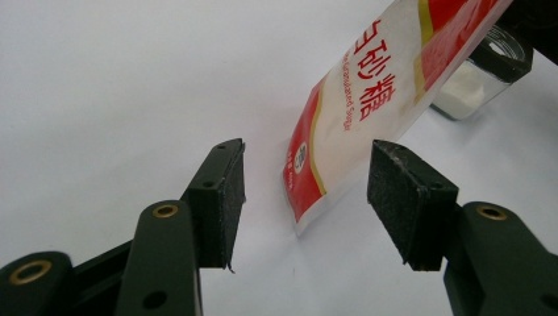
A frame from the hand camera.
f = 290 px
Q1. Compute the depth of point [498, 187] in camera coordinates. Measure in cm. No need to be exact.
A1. 30 centimeters

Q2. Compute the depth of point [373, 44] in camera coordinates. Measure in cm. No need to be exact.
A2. 16 centimeters

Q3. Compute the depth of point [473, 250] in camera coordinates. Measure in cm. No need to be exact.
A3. 6 centimeters

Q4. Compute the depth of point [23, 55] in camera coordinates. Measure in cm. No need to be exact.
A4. 22 centimeters

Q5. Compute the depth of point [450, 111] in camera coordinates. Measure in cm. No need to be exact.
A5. 32 centimeters

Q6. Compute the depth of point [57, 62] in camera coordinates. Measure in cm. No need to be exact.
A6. 22 centimeters

